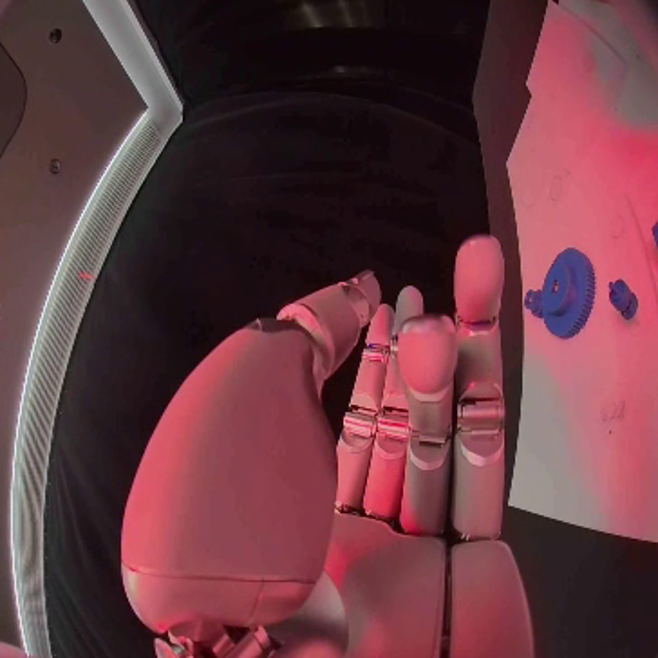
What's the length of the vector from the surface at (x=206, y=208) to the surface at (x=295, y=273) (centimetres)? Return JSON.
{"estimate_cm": 48.5}

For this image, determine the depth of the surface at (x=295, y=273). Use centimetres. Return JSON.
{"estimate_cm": 69.6}

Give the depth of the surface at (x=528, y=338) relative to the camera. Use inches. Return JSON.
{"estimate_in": 8.4}

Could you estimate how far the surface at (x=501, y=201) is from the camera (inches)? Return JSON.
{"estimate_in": 13.1}

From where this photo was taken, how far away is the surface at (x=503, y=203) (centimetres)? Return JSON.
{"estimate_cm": 32.4}

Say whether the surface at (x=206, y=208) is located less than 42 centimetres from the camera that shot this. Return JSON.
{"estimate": false}

